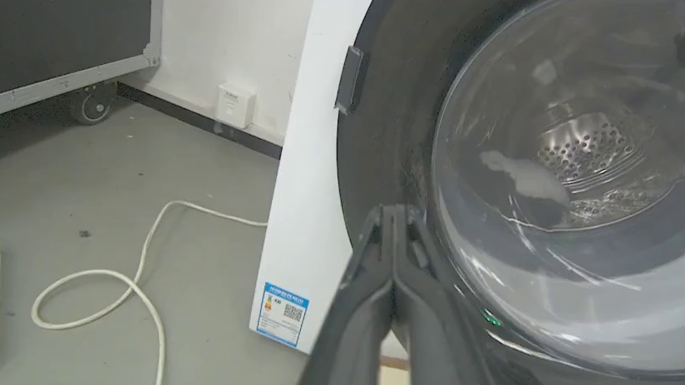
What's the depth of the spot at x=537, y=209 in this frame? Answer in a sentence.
The z-distance from the camera to the spot at x=537, y=209 is 45.1 cm.
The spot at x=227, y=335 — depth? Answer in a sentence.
From where the picture was taken, the spot at x=227, y=335 is about 68.0 cm away.
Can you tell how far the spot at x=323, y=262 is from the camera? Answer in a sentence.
In camera coordinates, the spot at x=323, y=262 has a depth of 54.3 cm.
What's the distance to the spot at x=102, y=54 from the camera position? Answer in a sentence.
From where the picture was taken, the spot at x=102, y=54 is about 99.1 cm away.
